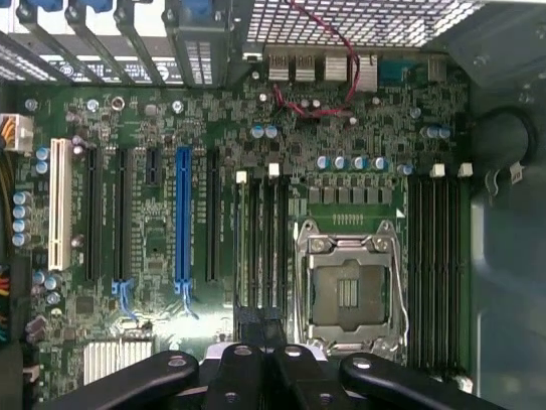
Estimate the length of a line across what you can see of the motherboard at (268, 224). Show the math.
Physical size: about 28.0 cm
Opposite edges: (15, 244), (421, 213)
Apparent size = sqrt((421 - 15)^2 + (244 - 213)^2) = 407 px
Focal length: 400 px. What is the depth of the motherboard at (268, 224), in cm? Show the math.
Depth = focal length * physical size / apparent size = 400 * 28.0 / 407 = 27.5 cm
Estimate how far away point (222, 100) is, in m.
0.280
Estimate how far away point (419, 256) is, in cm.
28.3
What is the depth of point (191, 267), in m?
0.275
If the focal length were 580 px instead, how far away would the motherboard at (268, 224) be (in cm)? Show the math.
Depth = focal length * physical size / apparent size = 580 * 28.0 / 407 = 39.9 cm
